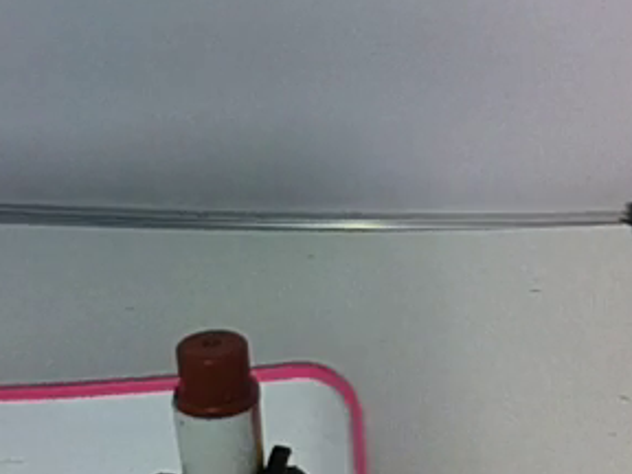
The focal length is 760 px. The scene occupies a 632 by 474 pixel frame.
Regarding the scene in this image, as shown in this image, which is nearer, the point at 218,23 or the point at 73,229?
the point at 218,23

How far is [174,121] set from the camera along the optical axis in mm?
685

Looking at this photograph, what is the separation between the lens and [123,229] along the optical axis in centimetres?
72.9

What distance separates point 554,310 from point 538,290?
2.4 centimetres

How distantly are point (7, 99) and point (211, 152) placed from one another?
20.7 cm

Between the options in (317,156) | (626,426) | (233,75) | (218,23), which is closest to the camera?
(626,426)

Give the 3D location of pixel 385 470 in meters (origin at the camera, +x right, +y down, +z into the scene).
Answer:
(0.053, 0.174, 0.548)

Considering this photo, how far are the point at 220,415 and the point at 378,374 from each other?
1.741 feet

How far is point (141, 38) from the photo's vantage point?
620 mm

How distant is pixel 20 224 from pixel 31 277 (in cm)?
8.0

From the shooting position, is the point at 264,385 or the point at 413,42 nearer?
the point at 264,385

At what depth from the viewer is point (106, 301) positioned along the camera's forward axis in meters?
0.67

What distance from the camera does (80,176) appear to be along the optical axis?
747 mm

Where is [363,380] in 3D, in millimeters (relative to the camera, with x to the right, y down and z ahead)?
(39, 115, 602)

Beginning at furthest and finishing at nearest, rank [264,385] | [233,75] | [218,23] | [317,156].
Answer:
[317,156], [233,75], [218,23], [264,385]

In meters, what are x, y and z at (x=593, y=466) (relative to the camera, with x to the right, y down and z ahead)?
(0.211, 0.177, 0.535)

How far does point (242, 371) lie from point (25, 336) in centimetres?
60.8

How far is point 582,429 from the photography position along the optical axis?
55.7cm

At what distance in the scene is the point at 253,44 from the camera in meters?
0.62

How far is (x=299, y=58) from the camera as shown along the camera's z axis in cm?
62.5

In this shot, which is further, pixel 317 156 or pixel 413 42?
pixel 317 156

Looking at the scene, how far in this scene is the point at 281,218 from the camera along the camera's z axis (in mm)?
736

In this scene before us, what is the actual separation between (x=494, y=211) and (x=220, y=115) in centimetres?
28.1
